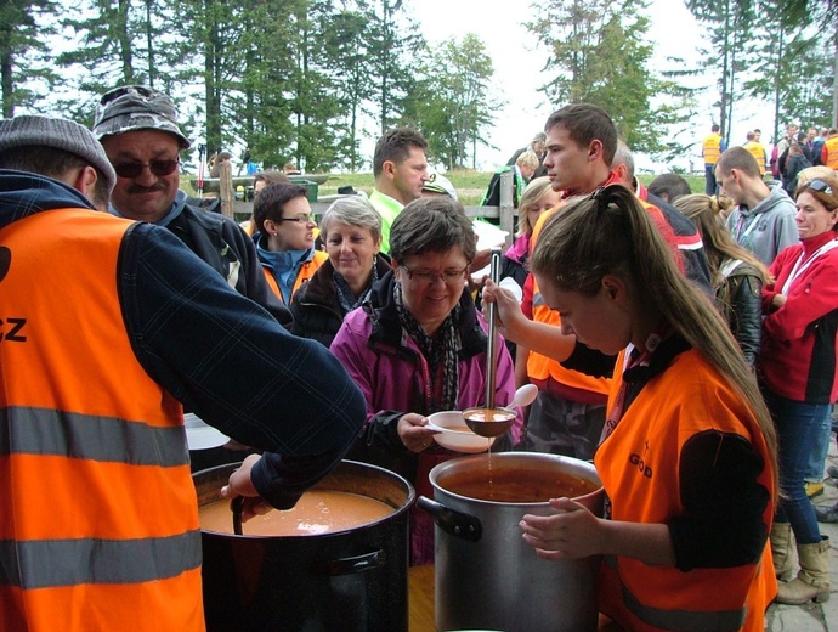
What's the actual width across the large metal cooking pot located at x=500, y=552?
0.31 metres

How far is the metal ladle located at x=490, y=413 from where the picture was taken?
2.27 metres

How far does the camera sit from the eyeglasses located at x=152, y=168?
2.63 metres

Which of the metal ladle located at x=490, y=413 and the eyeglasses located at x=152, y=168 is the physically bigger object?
The metal ladle

